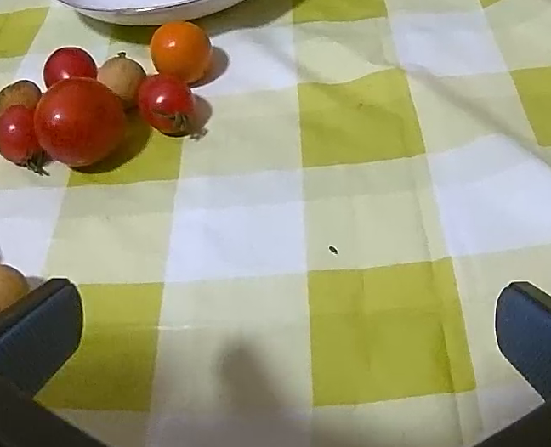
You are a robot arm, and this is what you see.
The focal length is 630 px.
Estimate the distance from the camera to the surface at <96, 370>.

Roughly 23.0cm.

how far apart the surface at <150, 137> and the surface at <497, 192>

Roughly 16.8cm.

Could you work out the distance between the surface at <96, 370> and the surface at <465, 289>?

Roughly 14.2cm.

Could you figure out which of the surface at <497, 192> and the surface at <289, 36> is farther away?

The surface at <289, 36>.

How far into the scene is the surface at <465, 289>, counting from the camera?

Roughly 23.2cm.

I'd like to know which is nearer the camera: the surface at <204, 380> or the surface at <150, 137>.

The surface at <204, 380>.

Estimate the true distance between the surface at <289, 36> and the surface at <352, 268>.

Roughly 16.1cm.

Where along the depth axis is the surface at <352, 268>, counting from the camera?

Roughly 24.6cm.

